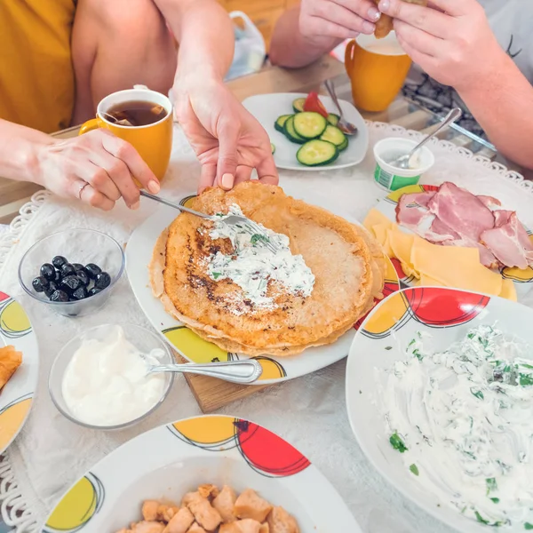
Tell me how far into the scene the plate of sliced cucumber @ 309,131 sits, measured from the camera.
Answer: 97.8 centimetres
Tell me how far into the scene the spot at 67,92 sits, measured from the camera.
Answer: 107.6 centimetres
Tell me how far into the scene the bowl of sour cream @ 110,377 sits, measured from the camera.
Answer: 66.5 centimetres
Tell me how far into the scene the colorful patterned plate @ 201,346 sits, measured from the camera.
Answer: 70.8 centimetres
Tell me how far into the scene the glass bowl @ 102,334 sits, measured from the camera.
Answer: 69.7 centimetres
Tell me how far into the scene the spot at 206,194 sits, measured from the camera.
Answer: 82.5 centimetres
